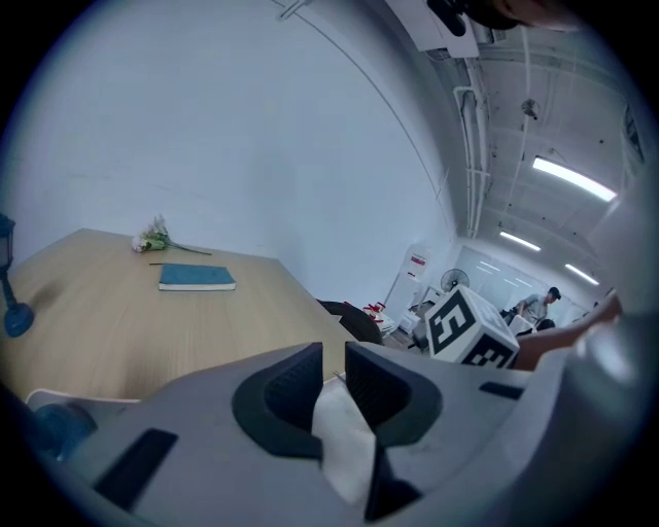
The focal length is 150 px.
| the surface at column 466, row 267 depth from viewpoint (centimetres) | 417.1 |
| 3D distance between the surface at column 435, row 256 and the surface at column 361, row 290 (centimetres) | 245.3 |
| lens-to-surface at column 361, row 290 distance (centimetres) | 159.0 |
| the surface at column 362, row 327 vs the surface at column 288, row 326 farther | surface at column 362, row 327 |
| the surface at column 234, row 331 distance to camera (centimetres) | 28.4 |
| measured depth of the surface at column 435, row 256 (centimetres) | 302.7 |
